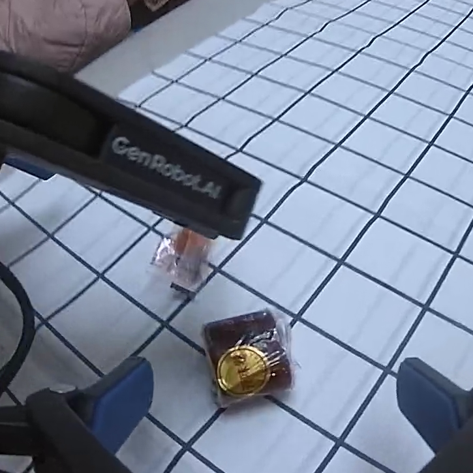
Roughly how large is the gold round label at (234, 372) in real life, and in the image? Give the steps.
True span ≈ 2.0 cm
Opposite edges: (216, 379), (268, 362)
Span in the image = √((268 − 216)² + (379 − 362)²) = 55 px
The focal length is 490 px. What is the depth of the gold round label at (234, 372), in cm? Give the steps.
Distance from the camera = focal length × true span ÷ span in the image = 490 × 2.0 ÷ 55 = 17.8 cm
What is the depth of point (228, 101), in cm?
32.6
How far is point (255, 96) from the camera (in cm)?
32.8
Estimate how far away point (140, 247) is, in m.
0.25
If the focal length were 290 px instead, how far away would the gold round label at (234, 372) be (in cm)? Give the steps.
Distance from the camera = focal length × true span ÷ span in the image = 290 × 2.0 ÷ 55 = 10.5 cm
